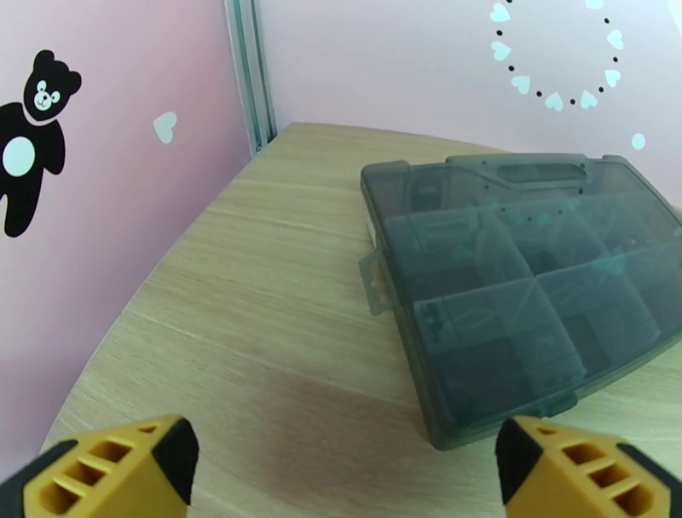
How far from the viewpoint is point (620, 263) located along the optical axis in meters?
0.181

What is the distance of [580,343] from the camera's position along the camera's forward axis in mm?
148

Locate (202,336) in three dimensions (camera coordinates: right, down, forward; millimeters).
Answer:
(-99, 49, 235)

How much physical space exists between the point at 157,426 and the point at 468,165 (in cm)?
25.8

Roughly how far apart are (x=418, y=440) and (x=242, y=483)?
0.102m

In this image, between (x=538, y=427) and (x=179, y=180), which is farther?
(x=179, y=180)

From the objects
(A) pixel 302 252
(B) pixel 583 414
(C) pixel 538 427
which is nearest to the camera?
(C) pixel 538 427

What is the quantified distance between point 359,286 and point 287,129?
28.5 centimetres

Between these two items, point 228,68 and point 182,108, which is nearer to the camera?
point 182,108

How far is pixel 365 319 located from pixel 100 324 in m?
0.256

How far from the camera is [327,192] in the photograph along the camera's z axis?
341 mm

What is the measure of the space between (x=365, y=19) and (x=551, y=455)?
1.402ft

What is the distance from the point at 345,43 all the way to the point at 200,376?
15.05 inches

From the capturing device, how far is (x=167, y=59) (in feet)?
0.943

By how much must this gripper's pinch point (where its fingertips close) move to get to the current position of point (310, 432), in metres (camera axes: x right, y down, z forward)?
(-0.021, 0.045, 0.096)

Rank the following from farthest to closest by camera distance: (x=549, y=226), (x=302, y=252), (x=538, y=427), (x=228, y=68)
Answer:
(x=228, y=68) > (x=302, y=252) > (x=549, y=226) > (x=538, y=427)

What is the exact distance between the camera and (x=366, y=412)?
0.635 ft

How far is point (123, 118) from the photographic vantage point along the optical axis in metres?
0.263

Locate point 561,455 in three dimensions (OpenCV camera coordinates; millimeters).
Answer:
(53, 46, 64)

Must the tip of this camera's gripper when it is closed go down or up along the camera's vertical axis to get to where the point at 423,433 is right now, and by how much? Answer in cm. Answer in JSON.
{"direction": "down", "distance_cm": 4.5}

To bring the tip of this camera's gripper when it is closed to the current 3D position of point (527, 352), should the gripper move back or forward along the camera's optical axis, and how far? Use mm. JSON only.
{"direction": "forward", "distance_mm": 59}

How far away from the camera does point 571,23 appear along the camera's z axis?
24.9cm

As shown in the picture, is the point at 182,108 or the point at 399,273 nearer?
the point at 399,273

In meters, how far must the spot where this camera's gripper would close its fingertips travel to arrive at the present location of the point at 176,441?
0.048

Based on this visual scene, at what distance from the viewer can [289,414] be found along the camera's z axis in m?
0.194

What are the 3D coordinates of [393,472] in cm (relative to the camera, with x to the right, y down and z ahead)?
(2.7, 11.1, 16.7)

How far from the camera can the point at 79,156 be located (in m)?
0.228
